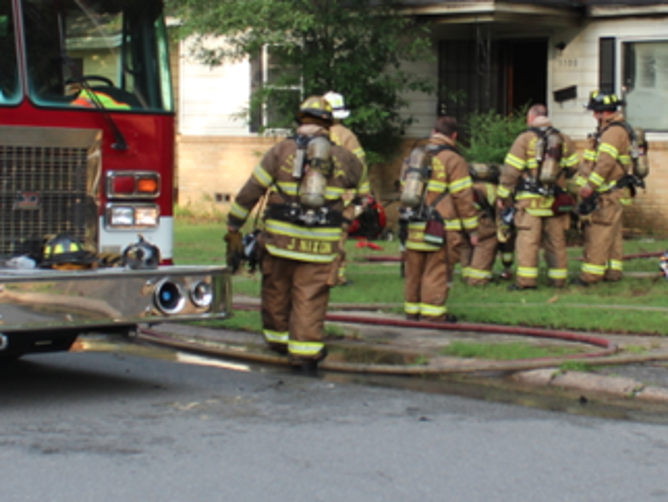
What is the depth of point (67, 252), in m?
8.258
